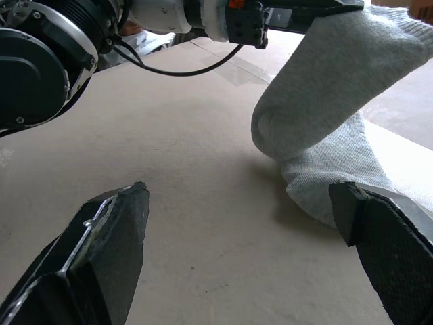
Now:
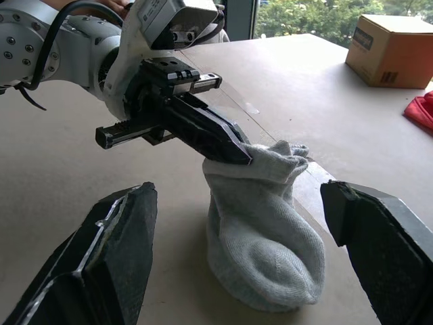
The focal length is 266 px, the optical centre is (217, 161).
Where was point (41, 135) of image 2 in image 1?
[79, 142]
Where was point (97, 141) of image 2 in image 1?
moved
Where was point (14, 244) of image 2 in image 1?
hidden
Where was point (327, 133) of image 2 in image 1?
hidden
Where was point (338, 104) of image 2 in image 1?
hidden
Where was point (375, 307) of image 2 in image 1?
on the gripper
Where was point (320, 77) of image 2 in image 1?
hidden
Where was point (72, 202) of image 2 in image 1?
hidden
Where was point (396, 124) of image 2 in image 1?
out of view
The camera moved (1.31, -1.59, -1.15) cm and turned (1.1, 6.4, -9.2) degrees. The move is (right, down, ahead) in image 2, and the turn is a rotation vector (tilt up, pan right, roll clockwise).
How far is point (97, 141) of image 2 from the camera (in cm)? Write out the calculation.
In image 1: it moved, so can't triangulate
Depth: about 17.7 cm
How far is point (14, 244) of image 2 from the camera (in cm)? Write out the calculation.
In image 1: hidden, so can't triangulate
Depth: about 21.1 cm
